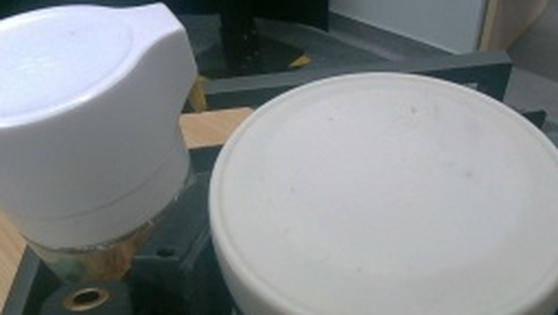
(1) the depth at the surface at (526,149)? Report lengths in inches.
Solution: 3.1
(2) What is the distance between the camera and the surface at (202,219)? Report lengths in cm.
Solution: 8.6
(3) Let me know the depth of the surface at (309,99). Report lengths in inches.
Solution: 3.7
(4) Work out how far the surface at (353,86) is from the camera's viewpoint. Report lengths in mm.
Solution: 95
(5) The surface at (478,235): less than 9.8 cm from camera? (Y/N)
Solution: Y
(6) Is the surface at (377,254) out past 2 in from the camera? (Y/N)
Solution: Y
